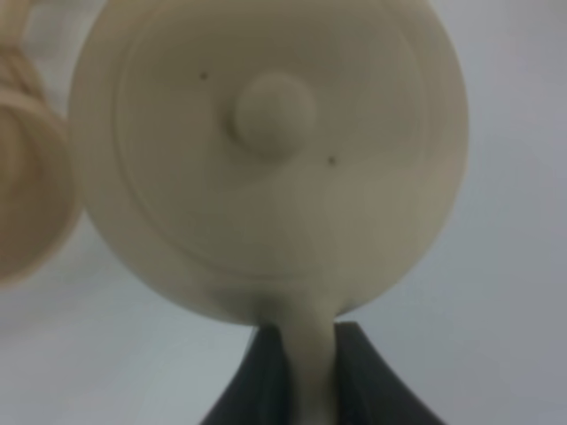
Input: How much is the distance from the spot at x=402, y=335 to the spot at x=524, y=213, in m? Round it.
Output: About 0.10 metres
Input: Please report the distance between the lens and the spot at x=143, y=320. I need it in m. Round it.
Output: About 0.28 metres
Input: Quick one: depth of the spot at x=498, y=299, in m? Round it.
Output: About 0.31 metres
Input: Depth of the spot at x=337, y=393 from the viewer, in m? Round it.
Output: About 0.11 metres
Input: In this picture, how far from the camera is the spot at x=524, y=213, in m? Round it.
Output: About 0.31 metres
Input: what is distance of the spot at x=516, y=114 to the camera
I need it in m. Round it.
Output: About 0.31 metres
